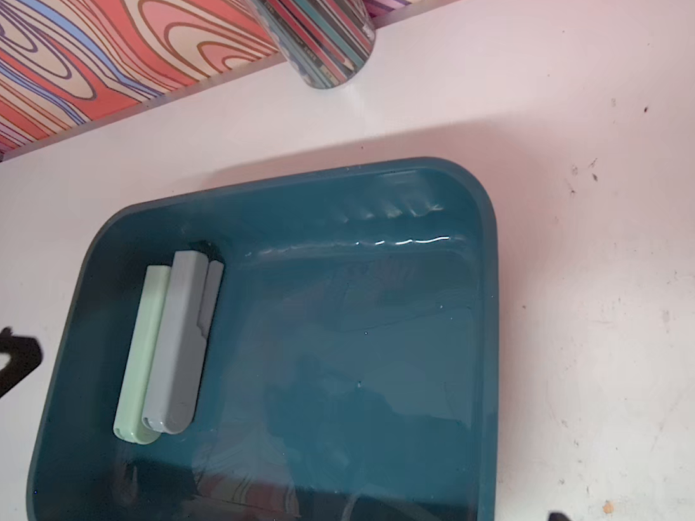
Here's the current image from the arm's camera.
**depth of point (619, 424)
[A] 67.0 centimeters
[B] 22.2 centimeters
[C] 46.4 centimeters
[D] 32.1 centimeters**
B

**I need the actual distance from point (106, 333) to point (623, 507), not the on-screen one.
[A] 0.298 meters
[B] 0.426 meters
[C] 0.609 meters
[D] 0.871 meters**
B

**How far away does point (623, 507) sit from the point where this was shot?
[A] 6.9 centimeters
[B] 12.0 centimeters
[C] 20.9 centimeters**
C

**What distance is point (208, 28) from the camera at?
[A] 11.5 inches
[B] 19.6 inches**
B

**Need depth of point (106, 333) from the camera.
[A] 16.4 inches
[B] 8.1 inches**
A

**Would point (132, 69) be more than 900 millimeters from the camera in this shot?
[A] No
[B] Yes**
A

